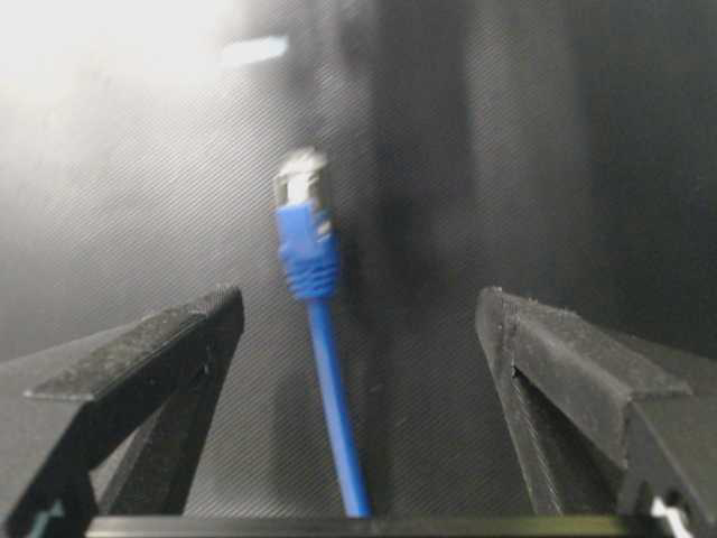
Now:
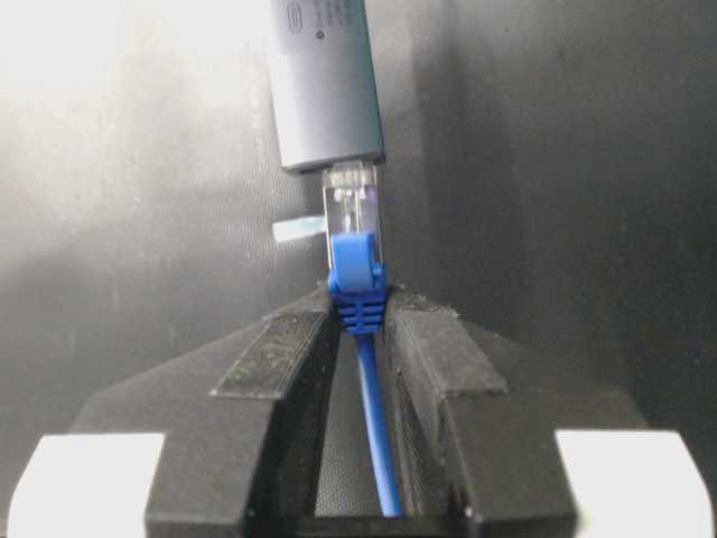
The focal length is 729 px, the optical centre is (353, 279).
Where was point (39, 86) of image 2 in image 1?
out of view
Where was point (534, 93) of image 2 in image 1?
out of view
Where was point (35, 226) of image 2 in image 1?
out of view
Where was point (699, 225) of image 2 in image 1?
[698, 36]
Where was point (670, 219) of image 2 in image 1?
[666, 30]
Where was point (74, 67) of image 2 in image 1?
out of view
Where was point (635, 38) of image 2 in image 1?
out of view
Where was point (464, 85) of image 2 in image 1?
out of view
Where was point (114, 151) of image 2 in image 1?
out of view
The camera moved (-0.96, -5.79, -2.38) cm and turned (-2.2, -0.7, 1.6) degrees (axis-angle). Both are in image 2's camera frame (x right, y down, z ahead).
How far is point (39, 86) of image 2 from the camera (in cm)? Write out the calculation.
Match in image 1: out of view, so can't triangulate
Depth ≈ 24.6 cm
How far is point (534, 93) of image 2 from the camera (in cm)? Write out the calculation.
Match in image 1: out of view, so can't triangulate
Depth ≈ 22.4 cm
